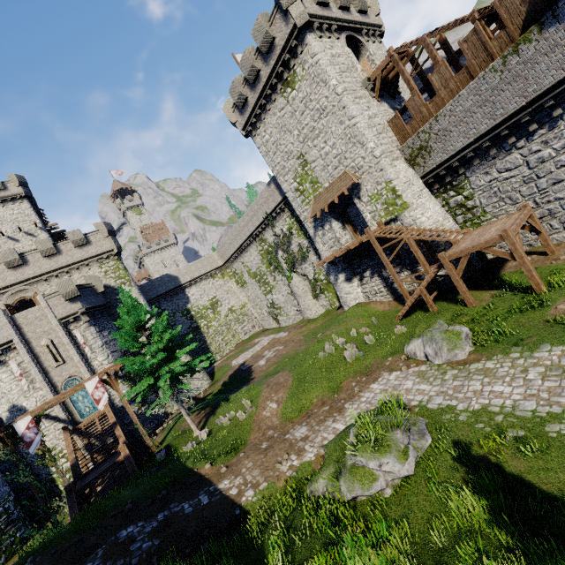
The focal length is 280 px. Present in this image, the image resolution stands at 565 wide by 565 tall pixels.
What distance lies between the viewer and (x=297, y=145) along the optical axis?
23.4 meters

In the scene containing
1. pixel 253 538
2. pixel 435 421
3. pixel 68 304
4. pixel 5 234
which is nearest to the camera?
pixel 253 538

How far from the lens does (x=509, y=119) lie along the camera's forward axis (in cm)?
1435

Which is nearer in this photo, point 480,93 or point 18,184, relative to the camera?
point 480,93

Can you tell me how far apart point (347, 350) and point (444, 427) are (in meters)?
9.41

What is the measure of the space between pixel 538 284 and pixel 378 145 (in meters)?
12.4

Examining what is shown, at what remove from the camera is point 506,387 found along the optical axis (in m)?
9.16

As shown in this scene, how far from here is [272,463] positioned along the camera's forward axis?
12.0 m

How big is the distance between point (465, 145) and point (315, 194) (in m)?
11.1

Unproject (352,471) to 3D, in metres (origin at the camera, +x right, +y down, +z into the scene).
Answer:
(2.12, 5.72, 8.54)

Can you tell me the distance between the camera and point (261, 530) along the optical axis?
8727 mm

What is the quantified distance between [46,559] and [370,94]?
29759mm

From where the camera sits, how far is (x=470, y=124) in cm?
1577

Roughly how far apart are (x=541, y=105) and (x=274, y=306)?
35170 mm

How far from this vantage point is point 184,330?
4306 cm

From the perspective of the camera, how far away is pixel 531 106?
13.5 metres

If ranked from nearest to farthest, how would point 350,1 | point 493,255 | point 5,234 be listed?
point 493,255 → point 350,1 → point 5,234

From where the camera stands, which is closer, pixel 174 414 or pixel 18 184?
pixel 174 414

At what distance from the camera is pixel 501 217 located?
51.5ft

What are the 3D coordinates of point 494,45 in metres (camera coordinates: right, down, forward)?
(10.40, -11.61, 13.84)

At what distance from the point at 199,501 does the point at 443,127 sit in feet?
75.8

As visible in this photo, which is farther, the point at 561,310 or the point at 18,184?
the point at 18,184

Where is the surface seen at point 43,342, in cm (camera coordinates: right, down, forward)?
(-2161, 547, 2556)
